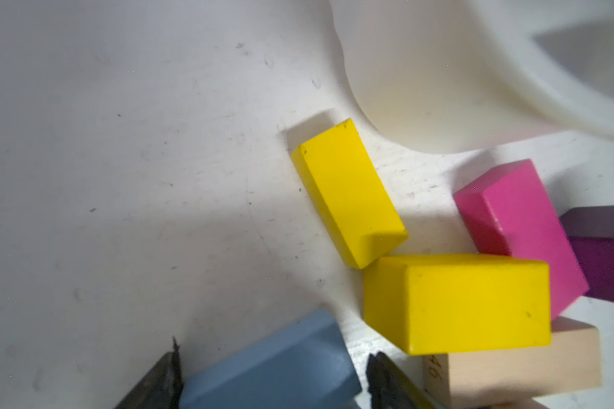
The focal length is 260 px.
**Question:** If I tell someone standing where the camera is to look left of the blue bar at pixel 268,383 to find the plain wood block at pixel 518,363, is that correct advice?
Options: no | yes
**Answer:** no

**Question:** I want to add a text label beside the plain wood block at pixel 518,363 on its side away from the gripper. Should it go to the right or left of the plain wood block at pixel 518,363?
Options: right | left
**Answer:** right

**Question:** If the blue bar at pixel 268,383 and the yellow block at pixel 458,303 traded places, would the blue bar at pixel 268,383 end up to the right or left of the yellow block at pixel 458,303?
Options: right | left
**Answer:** right

